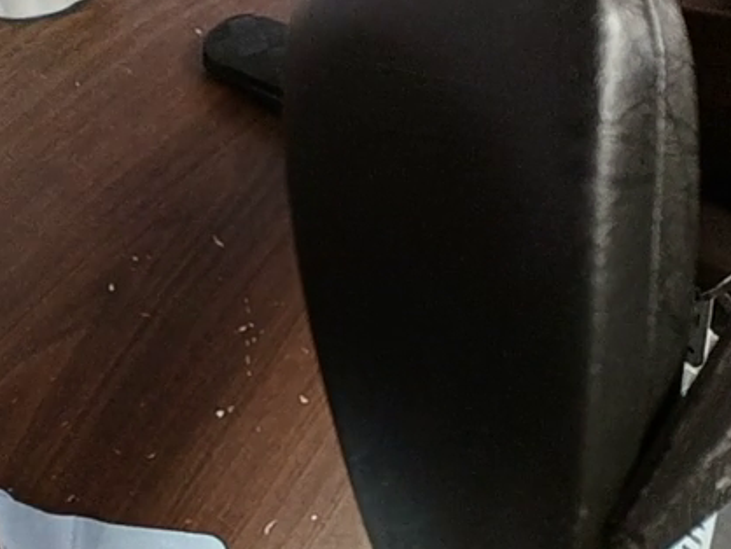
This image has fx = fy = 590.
- Tell me the distance between the camera and pixel (158, 495). Report lengths in millimetres.
= 251
- i need the depth for pixel (65, 198)
Report lengths in millimetres.
= 314
- Along the optical axis, what's the offset from pixel (649, 292) to pixel (186, 149) (millimetres)?
= 303
- Tell me the distance between the camera and pixel (39, 2). Report lengths in millimetres.
= 365
- How far is pixel (403, 493) from me, looking through this camera (millimetres)?
= 94
- please estimate depth for pixel (518, 263)
Report lengths in millimetres.
= 60
